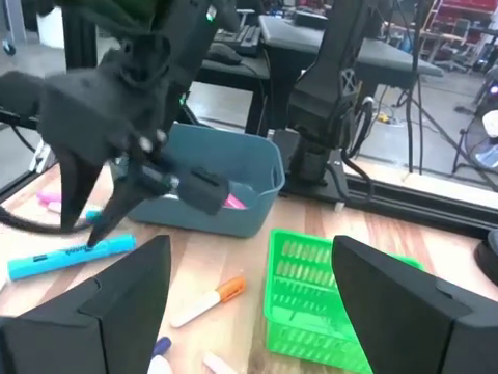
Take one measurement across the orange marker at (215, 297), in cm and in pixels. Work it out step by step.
Real span: about 8.5 cm
Opposite edges: (171, 323), (245, 281)
Apparent span = sqrt((245 - 171)^2 + (323 - 281)^2) = 85 px
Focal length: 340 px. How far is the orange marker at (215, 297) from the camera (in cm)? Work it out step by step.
Depth = focal length * real span / apparent span = 340 * 8.5 / 85 = 34.0 cm
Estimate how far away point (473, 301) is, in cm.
6.3
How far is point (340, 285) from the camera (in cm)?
9.9
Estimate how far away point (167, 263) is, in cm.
9.9
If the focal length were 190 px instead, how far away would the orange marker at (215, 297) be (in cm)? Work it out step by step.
Depth = focal length * real span / apparent span = 190 * 8.5 / 85 = 19.0 cm
